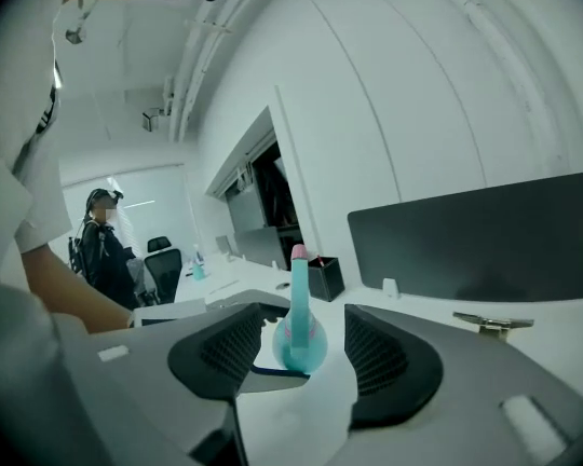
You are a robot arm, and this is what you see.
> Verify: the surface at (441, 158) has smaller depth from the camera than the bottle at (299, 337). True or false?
false
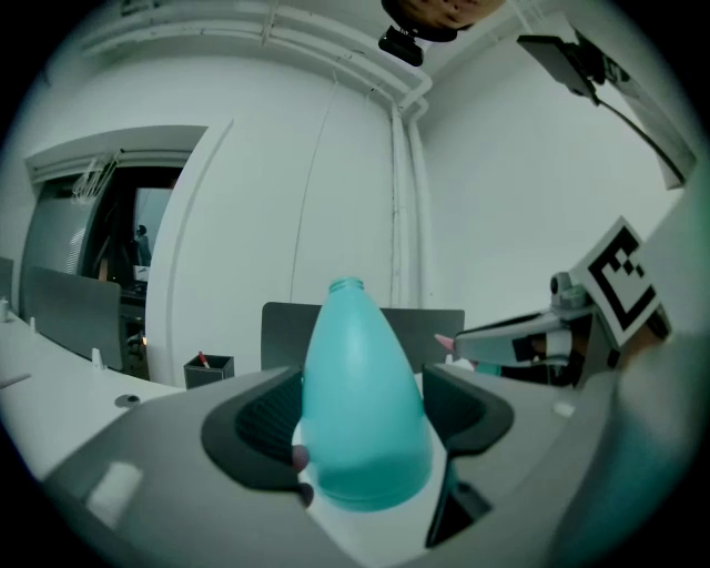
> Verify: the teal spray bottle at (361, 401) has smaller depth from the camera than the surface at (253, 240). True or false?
true
